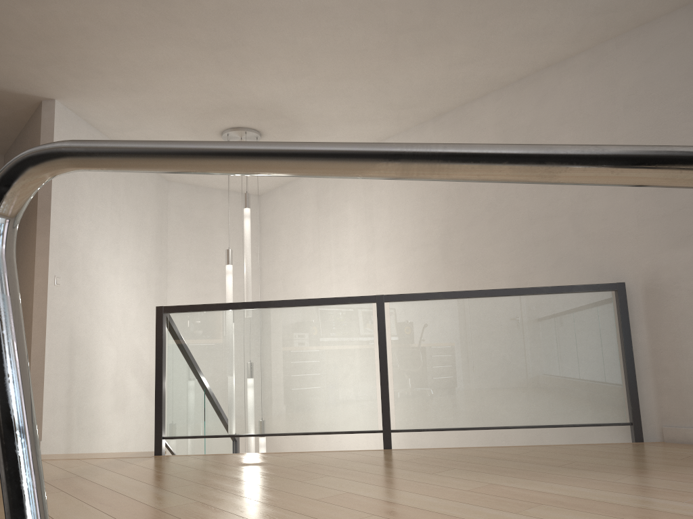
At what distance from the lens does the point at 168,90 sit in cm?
465

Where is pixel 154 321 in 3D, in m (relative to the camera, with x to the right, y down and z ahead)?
(-2.03, 0.66, 6.35)

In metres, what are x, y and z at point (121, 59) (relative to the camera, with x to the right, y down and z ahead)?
(-1.56, -1.39, 4.15)

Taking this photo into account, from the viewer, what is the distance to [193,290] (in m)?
6.94

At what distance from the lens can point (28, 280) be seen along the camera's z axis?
15.2 ft

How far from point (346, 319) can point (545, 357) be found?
131 centimetres

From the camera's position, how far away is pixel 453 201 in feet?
17.0

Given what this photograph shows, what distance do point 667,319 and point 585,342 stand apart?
1.65 feet

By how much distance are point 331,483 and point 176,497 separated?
71 centimetres

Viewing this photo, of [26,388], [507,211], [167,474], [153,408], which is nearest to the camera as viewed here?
[26,388]

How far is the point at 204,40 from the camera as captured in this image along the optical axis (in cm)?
395

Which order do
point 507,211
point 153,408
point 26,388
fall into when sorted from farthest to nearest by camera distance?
point 153,408 > point 507,211 > point 26,388

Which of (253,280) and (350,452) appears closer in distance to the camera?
(350,452)

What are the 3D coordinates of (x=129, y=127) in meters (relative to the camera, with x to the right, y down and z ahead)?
(-1.93, -1.18, 5.34)

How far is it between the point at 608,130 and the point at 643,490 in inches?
99.7

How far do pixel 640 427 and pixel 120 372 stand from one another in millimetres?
4311

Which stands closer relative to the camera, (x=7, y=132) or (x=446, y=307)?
(x=446, y=307)

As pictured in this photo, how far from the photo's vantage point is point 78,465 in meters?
3.75

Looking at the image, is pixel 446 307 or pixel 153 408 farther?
pixel 153 408

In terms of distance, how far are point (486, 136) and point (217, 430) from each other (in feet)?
10.2

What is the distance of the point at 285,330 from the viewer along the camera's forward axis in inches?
161

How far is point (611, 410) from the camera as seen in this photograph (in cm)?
379

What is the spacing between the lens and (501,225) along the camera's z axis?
4767mm
